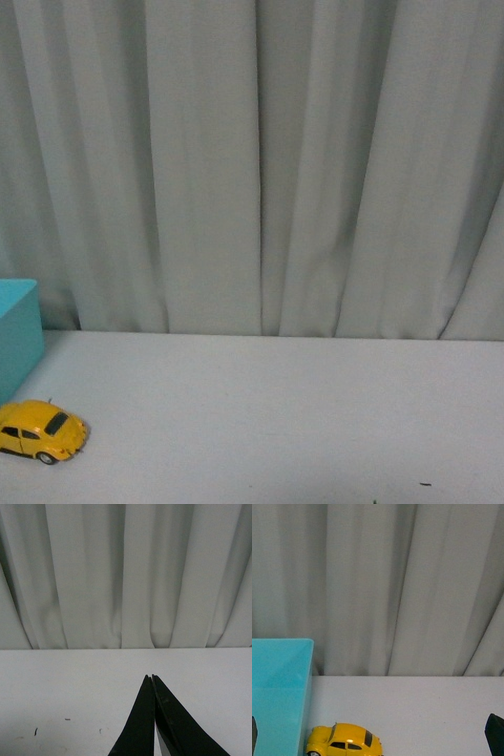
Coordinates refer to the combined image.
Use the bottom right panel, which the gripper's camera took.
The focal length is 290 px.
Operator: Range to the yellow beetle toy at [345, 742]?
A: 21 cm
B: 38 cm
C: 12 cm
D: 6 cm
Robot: B: 38 cm
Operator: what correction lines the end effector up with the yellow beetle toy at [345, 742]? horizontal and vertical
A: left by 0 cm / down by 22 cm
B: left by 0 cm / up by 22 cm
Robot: A: left by 0 cm / down by 22 cm
